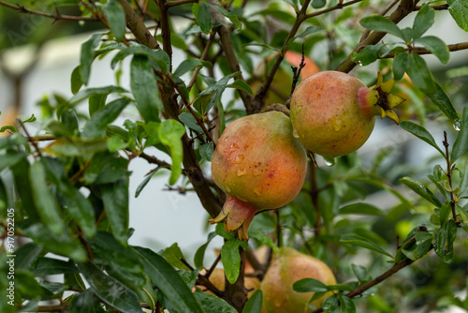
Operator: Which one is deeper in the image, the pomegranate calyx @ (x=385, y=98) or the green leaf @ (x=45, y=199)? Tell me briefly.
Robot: It's the pomegranate calyx.
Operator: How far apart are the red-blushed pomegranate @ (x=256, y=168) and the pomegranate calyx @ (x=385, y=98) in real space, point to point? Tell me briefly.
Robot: It's about 11.6 cm.
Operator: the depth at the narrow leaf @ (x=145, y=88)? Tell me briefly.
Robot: The camera is 58.0 cm from the narrow leaf @ (x=145, y=88).
